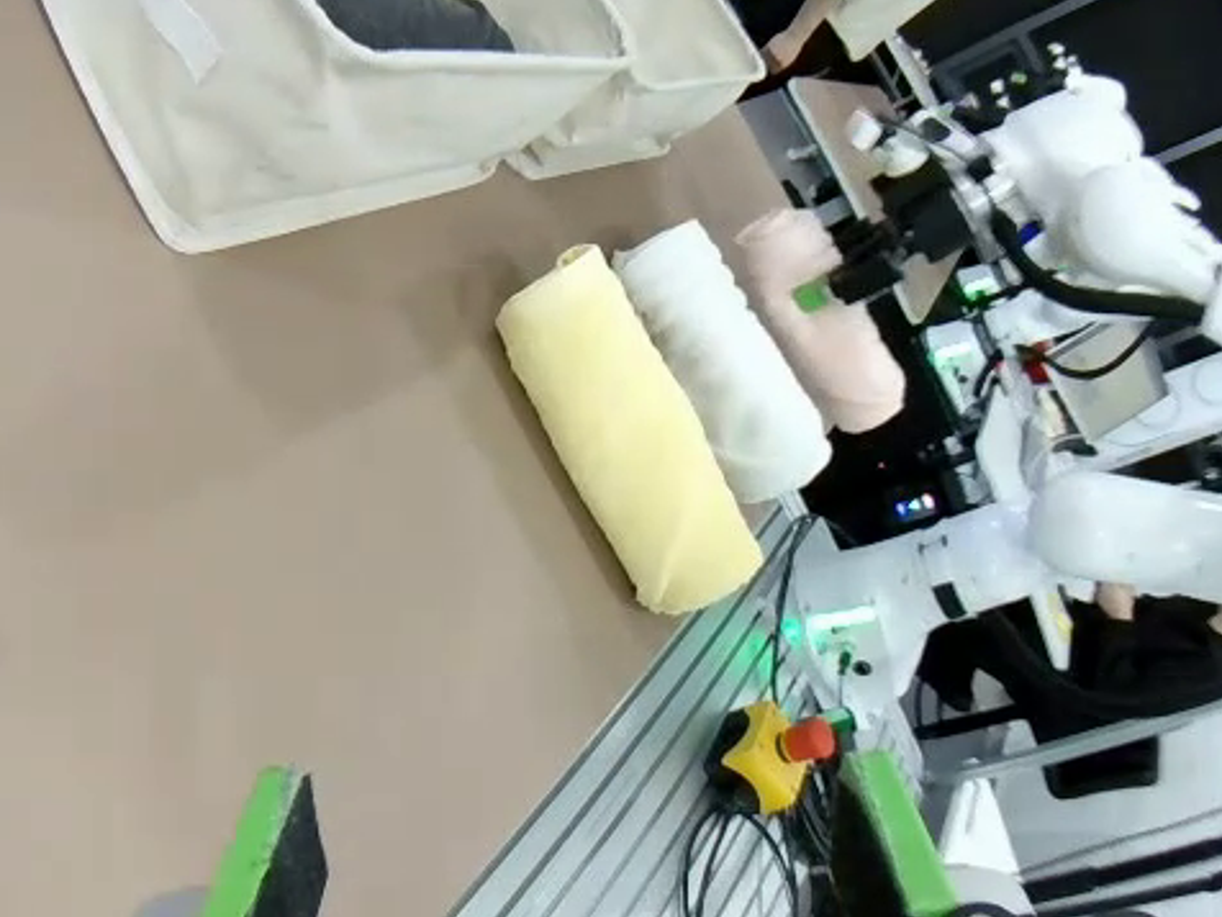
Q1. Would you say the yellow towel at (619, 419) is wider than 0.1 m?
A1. nope

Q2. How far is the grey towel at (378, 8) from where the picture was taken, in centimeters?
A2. 43.3 cm

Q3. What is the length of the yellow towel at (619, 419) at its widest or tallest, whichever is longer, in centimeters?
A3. 20.6 cm

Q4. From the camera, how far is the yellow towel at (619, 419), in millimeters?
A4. 518 mm

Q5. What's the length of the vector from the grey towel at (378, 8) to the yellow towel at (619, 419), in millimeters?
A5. 263 mm

